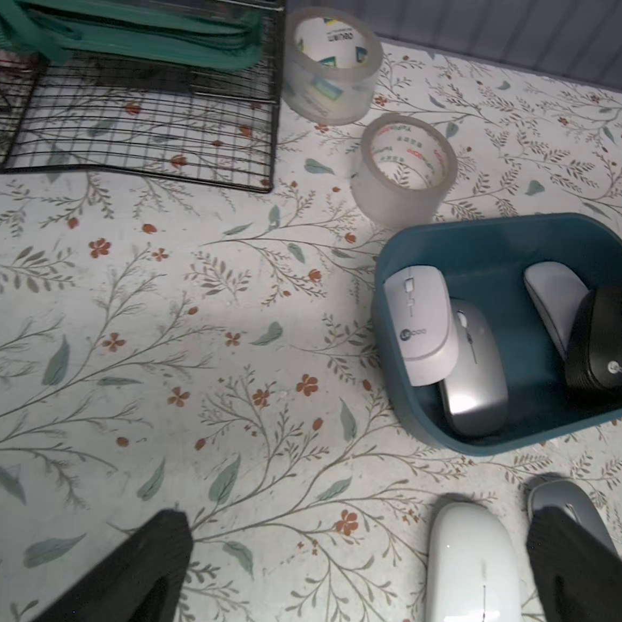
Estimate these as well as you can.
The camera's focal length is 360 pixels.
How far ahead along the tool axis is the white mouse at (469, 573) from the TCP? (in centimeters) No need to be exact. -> 7 cm
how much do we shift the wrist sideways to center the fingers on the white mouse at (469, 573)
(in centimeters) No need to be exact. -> right: 7 cm
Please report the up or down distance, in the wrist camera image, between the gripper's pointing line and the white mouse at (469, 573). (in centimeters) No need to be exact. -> down: 15 cm
